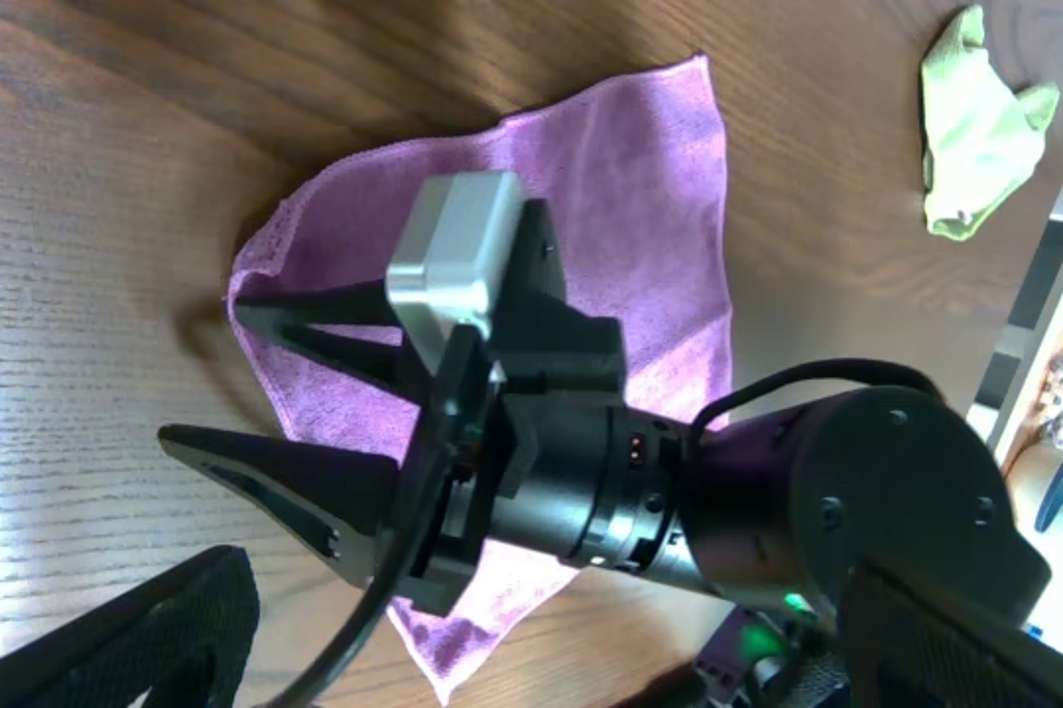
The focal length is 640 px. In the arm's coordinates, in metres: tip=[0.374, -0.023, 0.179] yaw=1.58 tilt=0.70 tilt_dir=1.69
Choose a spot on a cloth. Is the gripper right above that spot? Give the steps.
Cloth: pixel (617, 154)
Going straight down, the gripper lands at: (201, 290)
Error right in the image: about 0.207 m
Error up in the image: about 0.039 m
Image right, in the arm's axes = (cos(yaw), sin(yaw)) = (cos(1.58), sin(1.58)) = (-0.009, 1.000)
Image up, in the arm's axes = (-sin(yaw), cos(yaw)) = (-1.000, -0.009)
Move = error right * image right + error up * image up = 0.207 * (-0.009, 1.000) + 0.039 * (-1.000, -0.009) = (-0.041, 0.207) m
Target = tip + move = (0.374, -0.023) + (-0.041, 0.207) = (0.333, 0.184) m
Distance to move = sqrt((-0.041)^2 + 0.207^2) = 0.211 m
Lined up (within 0.02 m)? 0.211 >= 0.02, so no
